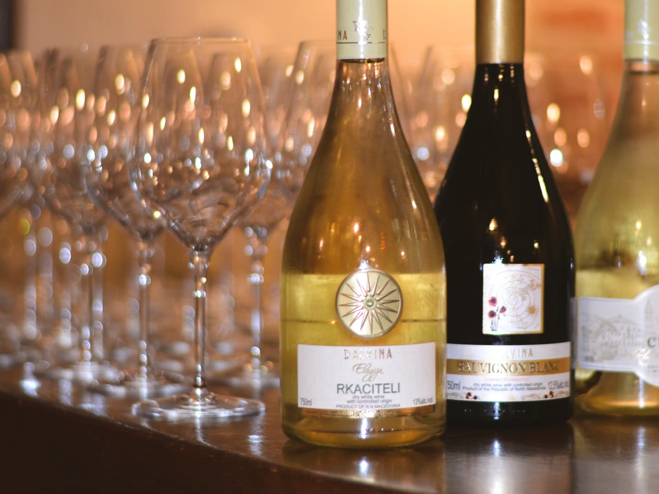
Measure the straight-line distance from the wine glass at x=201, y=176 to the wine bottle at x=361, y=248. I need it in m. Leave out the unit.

0.130

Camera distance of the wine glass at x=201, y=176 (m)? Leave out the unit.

1.111

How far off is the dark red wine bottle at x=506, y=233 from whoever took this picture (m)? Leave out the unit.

1.116

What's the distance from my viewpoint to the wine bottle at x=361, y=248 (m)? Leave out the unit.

1.044

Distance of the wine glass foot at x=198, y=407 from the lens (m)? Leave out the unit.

1.099

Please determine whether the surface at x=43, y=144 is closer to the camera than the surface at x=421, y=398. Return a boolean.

false

